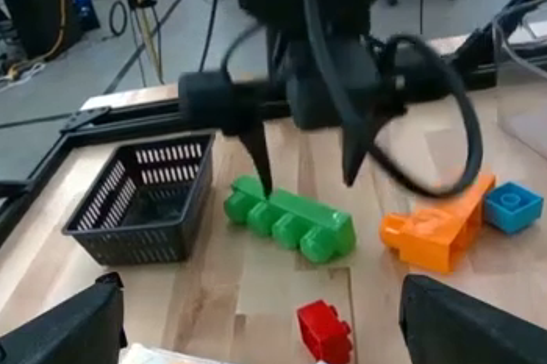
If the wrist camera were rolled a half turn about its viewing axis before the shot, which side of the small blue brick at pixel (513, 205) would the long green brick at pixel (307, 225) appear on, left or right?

right

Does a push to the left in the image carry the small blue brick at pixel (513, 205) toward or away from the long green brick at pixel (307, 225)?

toward

